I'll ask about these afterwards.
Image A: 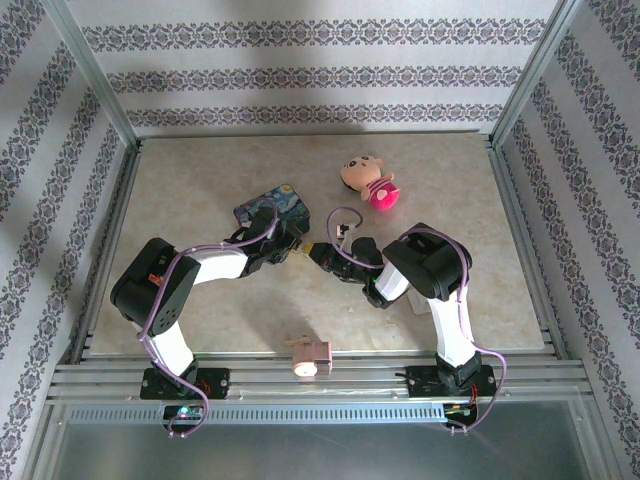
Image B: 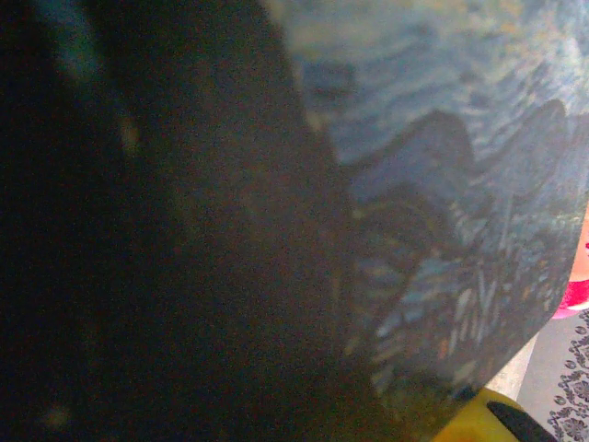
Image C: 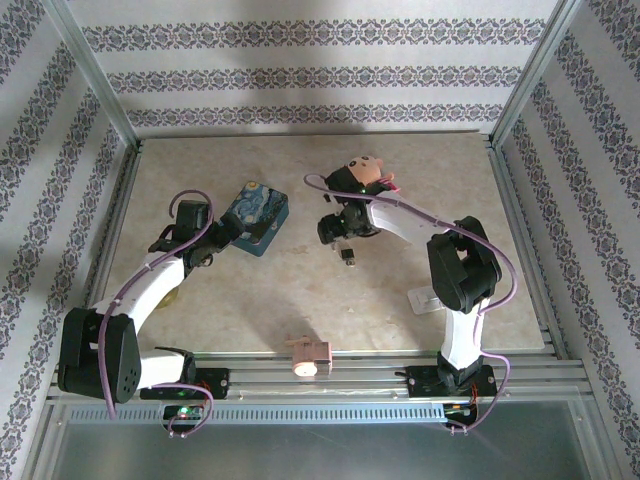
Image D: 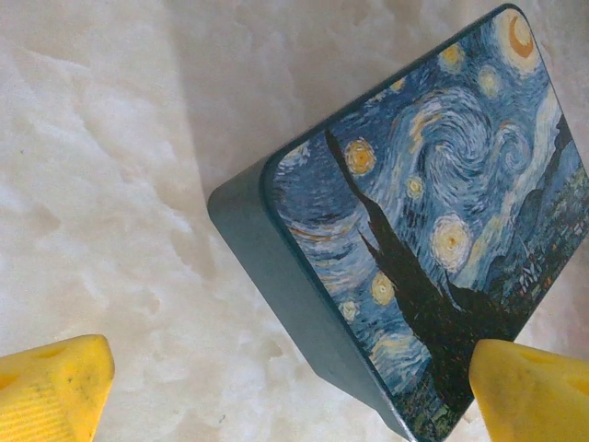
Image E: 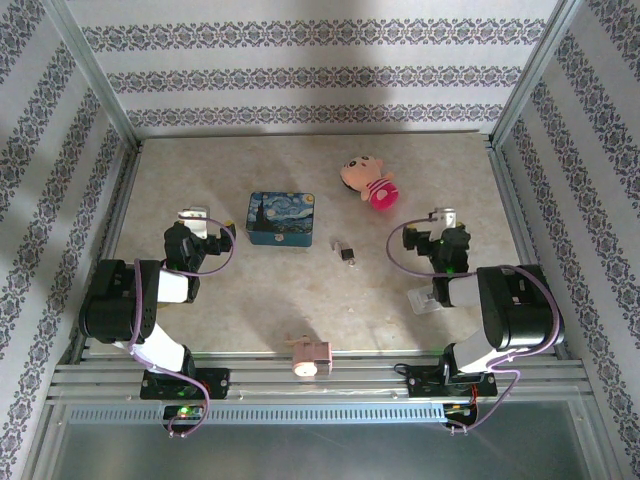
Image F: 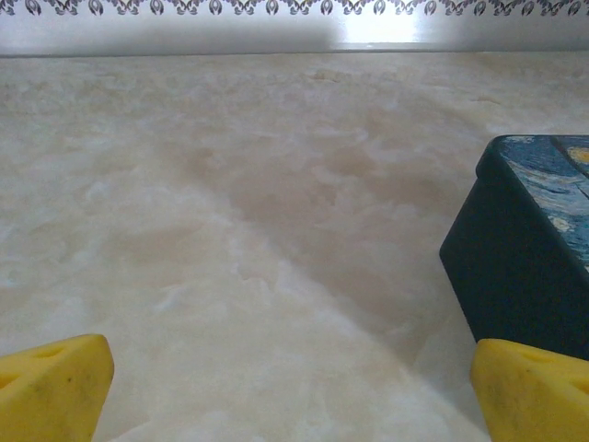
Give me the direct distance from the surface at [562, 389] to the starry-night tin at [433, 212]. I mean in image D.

9 cm.

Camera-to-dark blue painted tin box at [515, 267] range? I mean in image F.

14 cm.

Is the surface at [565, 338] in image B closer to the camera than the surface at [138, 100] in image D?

No.

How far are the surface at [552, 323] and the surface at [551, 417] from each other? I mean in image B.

15 cm.

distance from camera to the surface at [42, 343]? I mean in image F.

17 cm.

